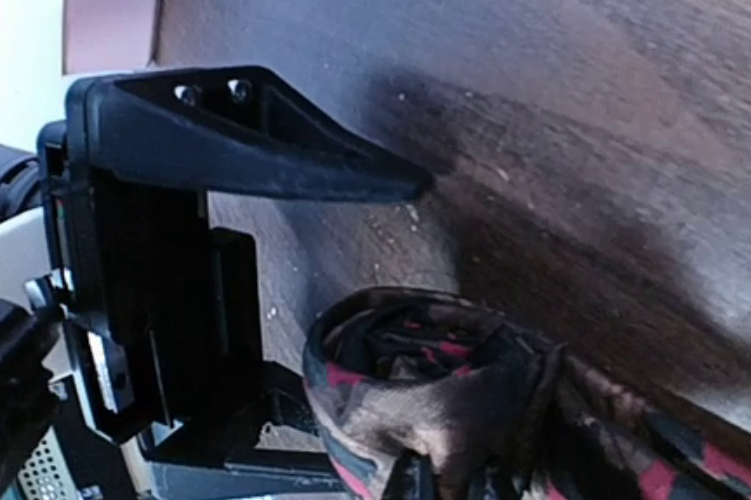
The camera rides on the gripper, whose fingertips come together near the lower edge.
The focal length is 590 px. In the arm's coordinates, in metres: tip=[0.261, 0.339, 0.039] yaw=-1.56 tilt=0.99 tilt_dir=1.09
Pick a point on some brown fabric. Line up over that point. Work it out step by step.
Brown fabric: pixel (421, 372)
Going straight down, the gripper lands at: (528, 449)
Error right in the picture ≈ -0.010 m
Error up in the picture ≈ 0.017 m
Picture right, in the arm's axes = (cos(yaw), sin(yaw)) = (cos(-1.56), sin(-1.56)) = (0.011, -1.000)
Picture up, in the arm's axes = (-sin(yaw), cos(yaw)) = (1.000, 0.011)
Move = error right * picture right + error up * picture up = -0.010 * (0.011, -1.000) + 0.017 * (1.000, 0.011) = (0.017, 0.010) m
New position = tip + move = (0.261, 0.339) + (0.017, 0.010) = (0.278, 0.349) m
Distance to move = sqrt(0.017^2 + 0.010^2) = 0.01972 m
Lined up to begin with (within 0.02 m)? 0.01972 < 0.02, so yes
